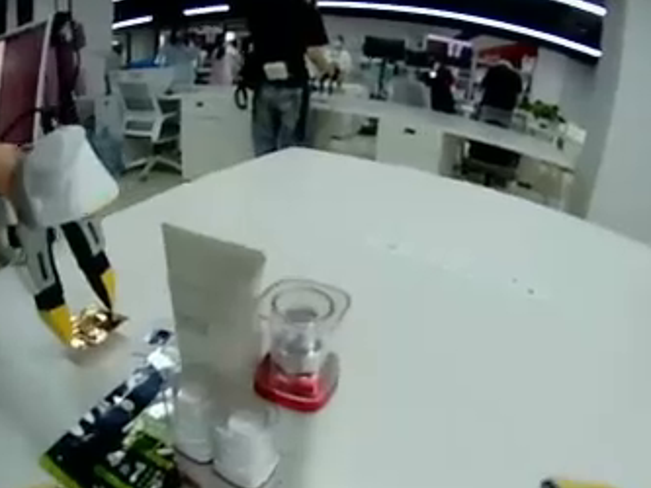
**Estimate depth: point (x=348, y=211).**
approx. 0.763 m

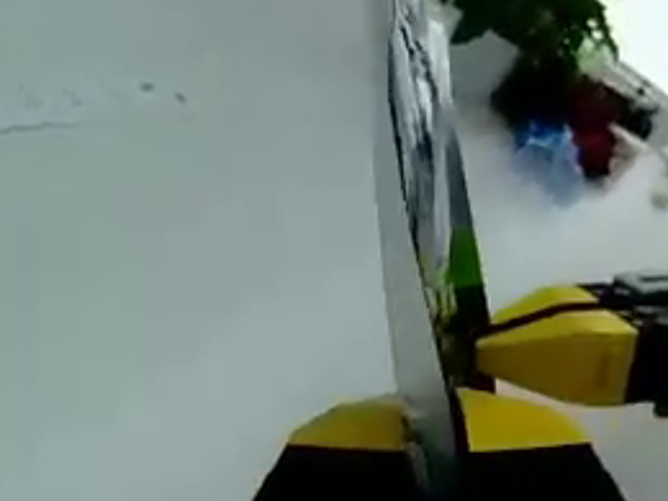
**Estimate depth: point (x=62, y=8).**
approx. 0.477 m

